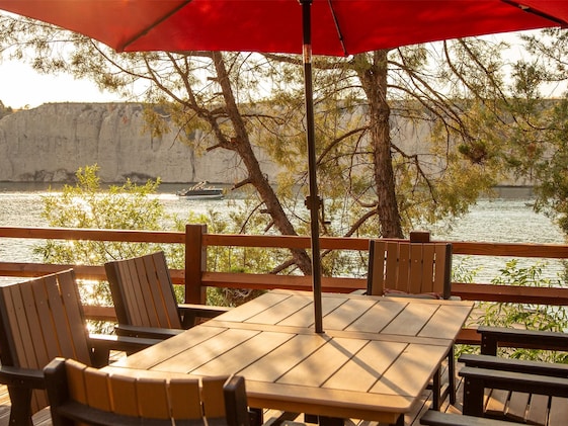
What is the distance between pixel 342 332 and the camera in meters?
2.63

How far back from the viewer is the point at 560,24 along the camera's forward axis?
120 inches

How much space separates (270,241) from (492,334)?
2.08 metres

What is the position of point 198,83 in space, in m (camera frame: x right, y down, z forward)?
(-1.38, -2.10, 11.08)

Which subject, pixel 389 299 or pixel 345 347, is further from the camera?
pixel 389 299

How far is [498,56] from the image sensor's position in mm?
9323

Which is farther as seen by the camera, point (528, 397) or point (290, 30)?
point (290, 30)

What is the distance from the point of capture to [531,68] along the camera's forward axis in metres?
8.48

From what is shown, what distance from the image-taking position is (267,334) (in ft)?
8.52

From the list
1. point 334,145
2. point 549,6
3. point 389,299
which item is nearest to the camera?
point 549,6

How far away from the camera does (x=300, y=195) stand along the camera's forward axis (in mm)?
11883

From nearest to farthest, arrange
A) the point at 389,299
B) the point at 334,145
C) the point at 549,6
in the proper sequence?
the point at 549,6, the point at 389,299, the point at 334,145

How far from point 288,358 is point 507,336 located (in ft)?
4.04

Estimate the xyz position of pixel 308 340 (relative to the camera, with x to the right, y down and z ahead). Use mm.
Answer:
(89, 466, 2502)

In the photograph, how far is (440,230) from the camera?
11307mm

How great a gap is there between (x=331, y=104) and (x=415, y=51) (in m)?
1.47

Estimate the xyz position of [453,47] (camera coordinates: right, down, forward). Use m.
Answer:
(2.38, -2.33, 9.63)

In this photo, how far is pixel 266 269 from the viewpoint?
12.4m

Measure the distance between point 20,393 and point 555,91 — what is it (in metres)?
7.85

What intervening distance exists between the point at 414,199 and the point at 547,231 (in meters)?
17.6

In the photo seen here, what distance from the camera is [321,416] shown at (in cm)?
202

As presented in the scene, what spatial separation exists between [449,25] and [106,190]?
17741mm
